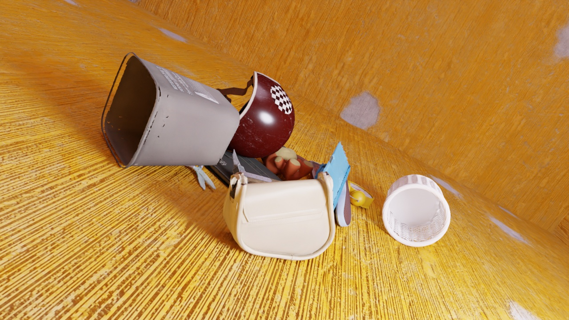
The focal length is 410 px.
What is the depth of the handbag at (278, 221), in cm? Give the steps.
Endpoints: (223, 216), (334, 216)
Real size ≈ 21.6 cm
Apparent size = 334 - 223 = 111 px
Distance from the camera = focal length * real size / apparent size = 410 * 21.6 / 111 = 79.8 cm
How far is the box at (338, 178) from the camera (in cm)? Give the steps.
Endpoints: (339, 142), (334, 209)
Real size ≈ 18.5 cm
Apparent size = sqrt((339 - 334)^2 + (209 - 142)^2) = 67 px
Distance from the camera = focal length * real size / apparent size = 410 * 18.5 / 67 = 113.2 cm
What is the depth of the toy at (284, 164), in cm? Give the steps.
Endpoints: (263, 159), (313, 167)
Real size ≈ 14.8 cm
Apparent size = sqrt((313 - 263)^2 + (167 - 159)^2) = 51 px
Distance from the camera = focal length * real size / apparent size = 410 * 14.8 / 51 = 119.0 cm
